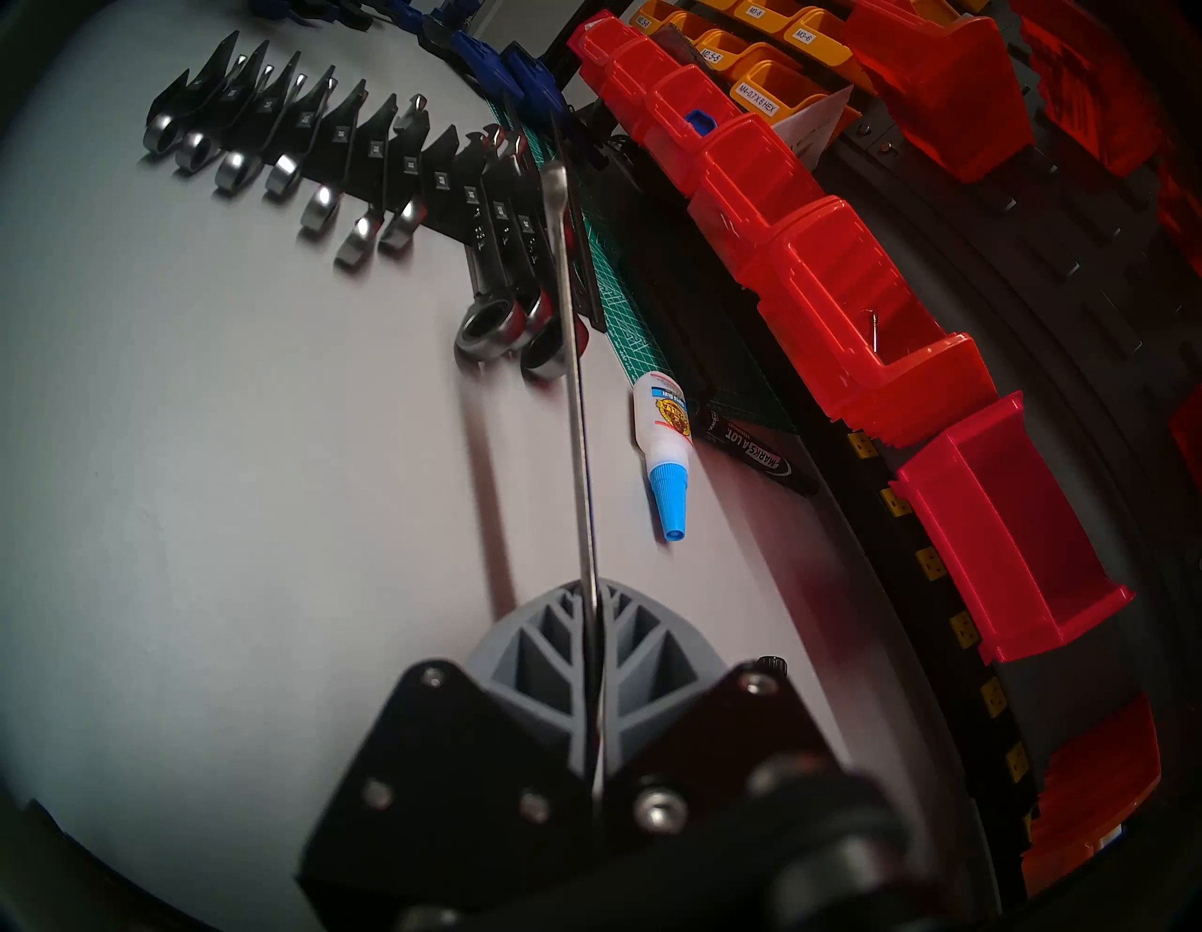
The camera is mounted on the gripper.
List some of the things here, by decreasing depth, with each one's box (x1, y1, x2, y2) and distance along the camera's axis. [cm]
1. yellow plastic bin: [630, 0, 681, 36], 53.0 cm
2. yellow plastic bin: [663, 10, 715, 46], 48.6 cm
3. yellow plastic bin: [695, 28, 749, 73], 44.4 cm
4. red plastic bin: [568, 10, 642, 91], 42.5 cm
5. yellow plastic bin: [730, 61, 861, 139], 40.1 cm
6. red plastic bin: [595, 36, 684, 144], 38.1 cm
7. yellow plastic bin: [782, 7, 876, 96], 33.3 cm
8. green cutting mat: [492, 106, 796, 433], 32.6 cm
9. red plastic bin: [644, 66, 741, 197], 30.6 cm
10. red plastic bin: [688, 114, 824, 287], 30.3 cm
11. white glue bottle: [633, 371, 693, 542], 23.7 cm
12. red plastic bin: [745, 197, 997, 447], 19.4 cm

